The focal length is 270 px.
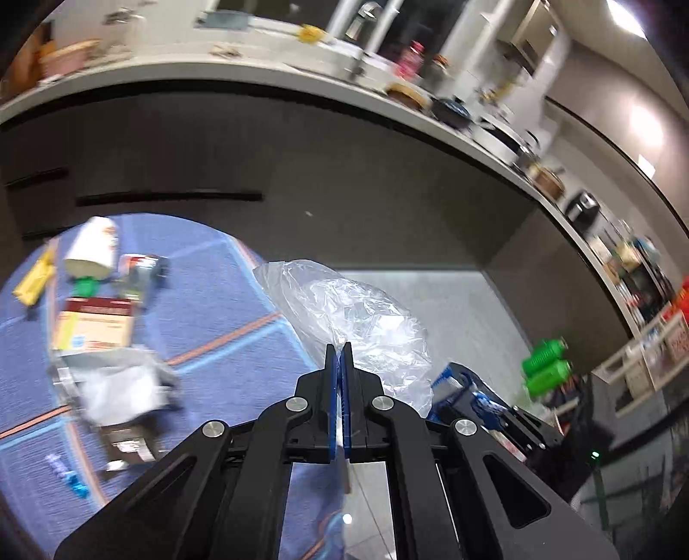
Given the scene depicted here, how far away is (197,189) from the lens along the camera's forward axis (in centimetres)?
69.2

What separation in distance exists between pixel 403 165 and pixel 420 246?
55.1 centimetres

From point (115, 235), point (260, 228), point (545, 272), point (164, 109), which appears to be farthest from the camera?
point (545, 272)

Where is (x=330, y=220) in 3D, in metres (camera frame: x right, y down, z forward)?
(-0.032, -0.264, 1.000)

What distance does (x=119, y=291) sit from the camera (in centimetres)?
24.3

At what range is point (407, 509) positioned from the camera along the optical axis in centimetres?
4.1

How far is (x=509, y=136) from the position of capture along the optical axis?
1.063 m

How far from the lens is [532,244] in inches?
56.73

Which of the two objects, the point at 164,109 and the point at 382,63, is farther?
the point at 382,63

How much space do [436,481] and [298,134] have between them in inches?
31.85

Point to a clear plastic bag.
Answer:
(358, 319)

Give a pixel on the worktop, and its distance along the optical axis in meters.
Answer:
(207,310), 0.308 meters

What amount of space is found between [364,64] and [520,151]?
1.027 m

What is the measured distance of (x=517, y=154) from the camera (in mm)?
1151

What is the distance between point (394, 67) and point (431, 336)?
1495 mm

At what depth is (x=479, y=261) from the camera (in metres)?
1.727

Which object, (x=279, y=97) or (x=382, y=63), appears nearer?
(x=279, y=97)

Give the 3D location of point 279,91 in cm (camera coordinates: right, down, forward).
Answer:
(-15.5, -52.1, 54.1)

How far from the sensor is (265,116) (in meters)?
0.590
